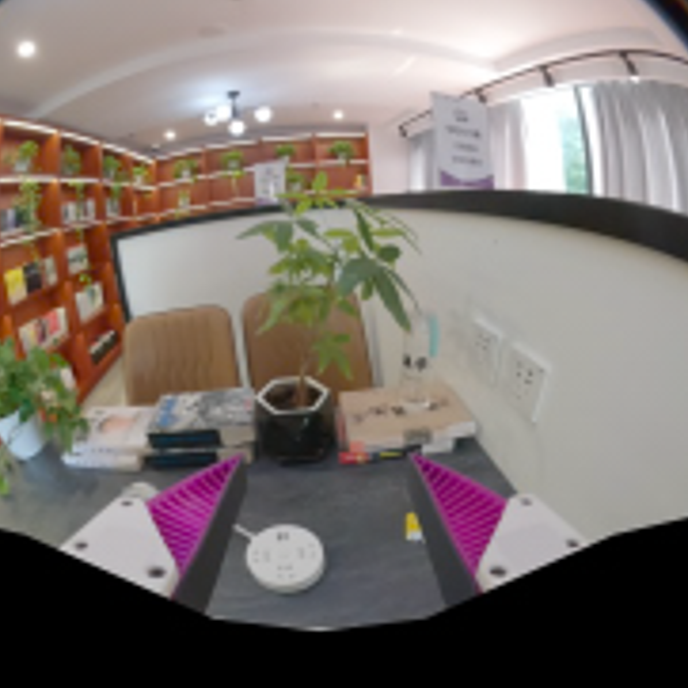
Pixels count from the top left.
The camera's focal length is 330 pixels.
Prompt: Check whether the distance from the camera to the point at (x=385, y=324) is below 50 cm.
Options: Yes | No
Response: No

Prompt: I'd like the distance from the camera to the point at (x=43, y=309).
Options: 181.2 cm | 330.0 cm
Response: 181.2 cm

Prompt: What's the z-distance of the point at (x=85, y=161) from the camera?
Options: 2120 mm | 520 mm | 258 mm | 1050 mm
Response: 2120 mm

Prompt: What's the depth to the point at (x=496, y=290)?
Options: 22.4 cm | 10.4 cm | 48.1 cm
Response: 48.1 cm

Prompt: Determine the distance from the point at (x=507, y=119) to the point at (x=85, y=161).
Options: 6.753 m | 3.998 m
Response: 3.998 m

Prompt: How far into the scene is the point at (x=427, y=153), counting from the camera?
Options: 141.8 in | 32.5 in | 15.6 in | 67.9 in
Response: 141.8 in

